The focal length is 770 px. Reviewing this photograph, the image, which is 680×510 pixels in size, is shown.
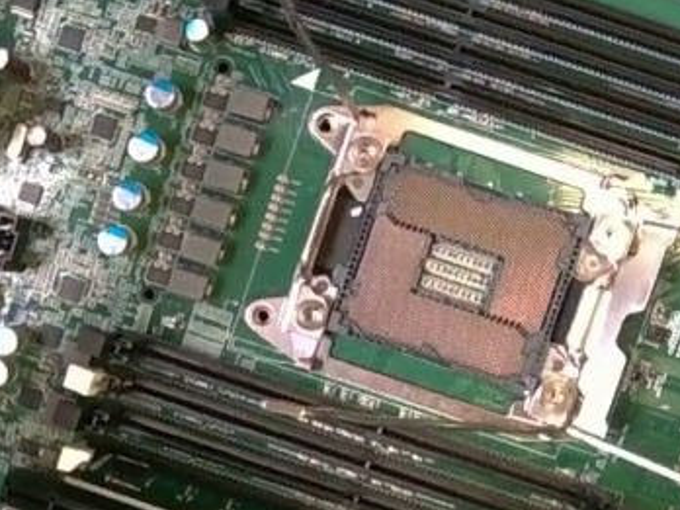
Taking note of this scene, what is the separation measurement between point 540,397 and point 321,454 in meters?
0.062

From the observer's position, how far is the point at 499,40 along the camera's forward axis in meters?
0.215

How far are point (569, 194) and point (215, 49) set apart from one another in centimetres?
10.6

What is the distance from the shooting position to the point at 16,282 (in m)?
0.213

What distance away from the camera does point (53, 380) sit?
21.3 centimetres

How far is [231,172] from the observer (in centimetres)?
20.8

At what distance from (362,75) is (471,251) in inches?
2.25

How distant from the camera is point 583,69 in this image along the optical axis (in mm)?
216

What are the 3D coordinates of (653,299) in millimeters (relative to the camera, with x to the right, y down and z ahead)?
(87, 13, 217)

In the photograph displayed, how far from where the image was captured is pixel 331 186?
208mm

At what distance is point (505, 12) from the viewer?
212 millimetres

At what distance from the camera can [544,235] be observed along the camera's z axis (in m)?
0.214

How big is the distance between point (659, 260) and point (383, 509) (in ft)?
0.323

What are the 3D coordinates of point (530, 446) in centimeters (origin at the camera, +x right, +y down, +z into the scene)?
(5.3, 5.3, 21.5)
